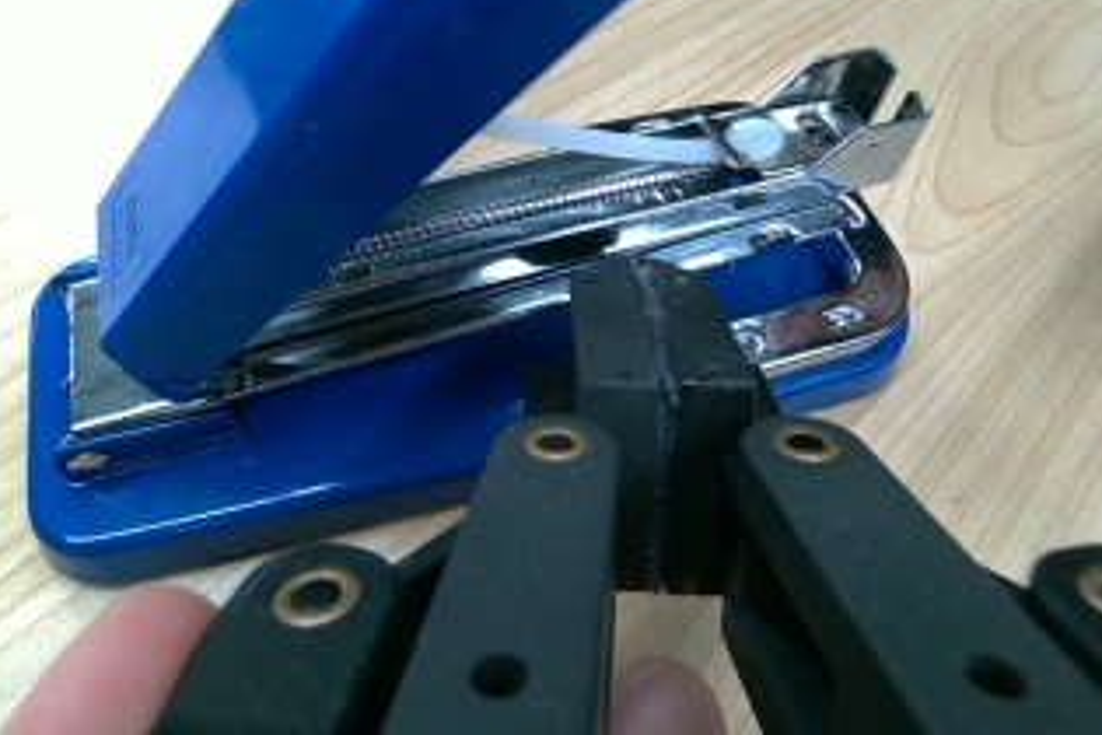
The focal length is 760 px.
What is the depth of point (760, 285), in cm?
12.3
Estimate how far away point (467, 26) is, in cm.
6.4
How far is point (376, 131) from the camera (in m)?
0.070
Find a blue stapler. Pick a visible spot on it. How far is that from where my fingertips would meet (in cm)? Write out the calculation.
Where the fingertips would meet: at (621, 365), depth ≈ 11.4 cm
Blue stapler: at (302, 327), depth ≈ 9.8 cm
Forward = object depth − fingertip depth = 9.8 − 11.4 = -1.6 cm
Right of the fingertips ≈ -4.2 cm
Down from the fingertips ≈ -0.6 cm
Distance = √(forward² + right² + down²) = √((-1.6)² + (-4.2)² + (-0.6)²) = 4.5 cm
